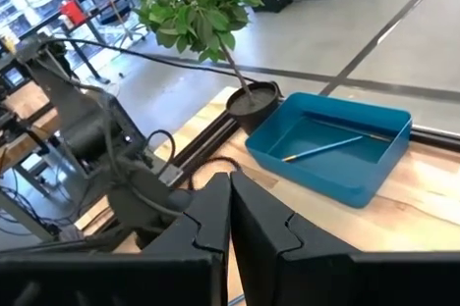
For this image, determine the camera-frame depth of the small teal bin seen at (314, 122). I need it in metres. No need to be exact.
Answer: 0.71 m
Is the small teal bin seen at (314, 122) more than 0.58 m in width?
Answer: no
